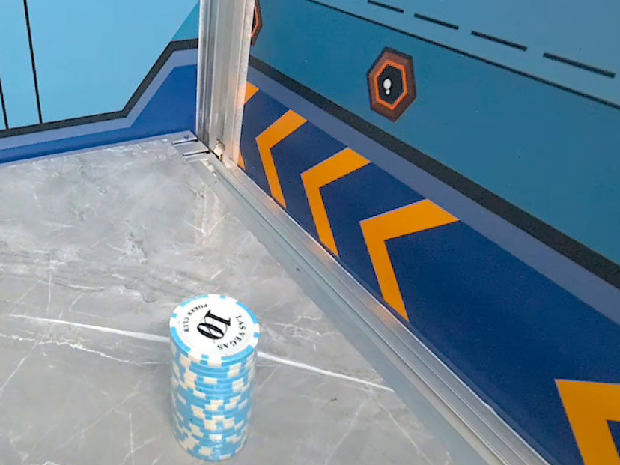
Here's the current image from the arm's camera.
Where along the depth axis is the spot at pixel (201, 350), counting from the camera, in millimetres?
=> 210 millimetres
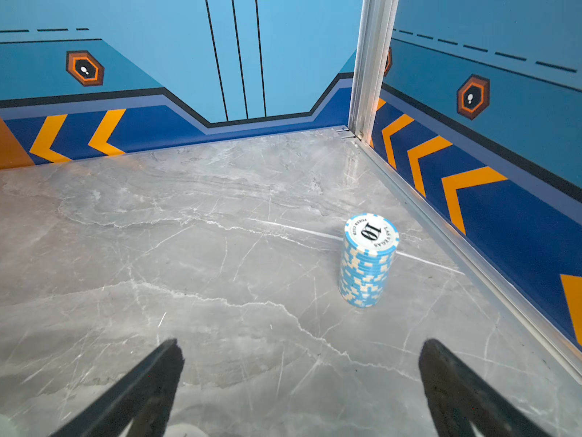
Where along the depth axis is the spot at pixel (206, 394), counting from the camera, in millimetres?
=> 171 millimetres
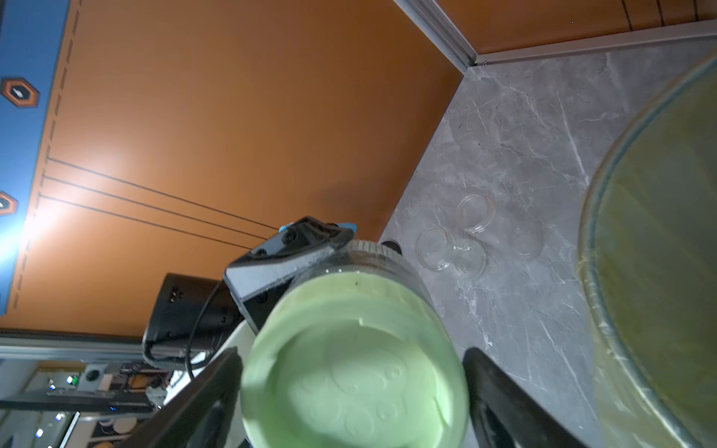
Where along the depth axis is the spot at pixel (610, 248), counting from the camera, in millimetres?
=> 165 millimetres
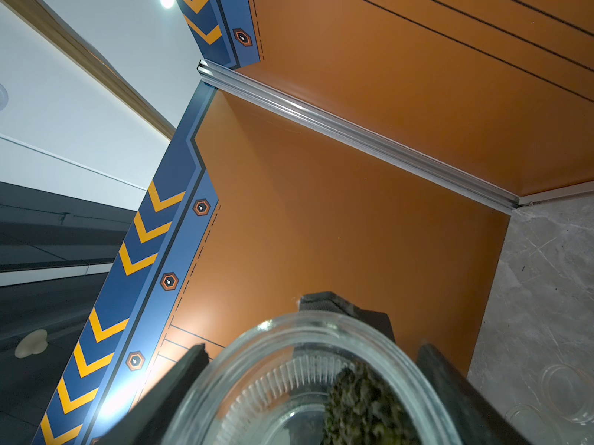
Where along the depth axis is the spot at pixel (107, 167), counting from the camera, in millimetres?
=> 1931 millimetres
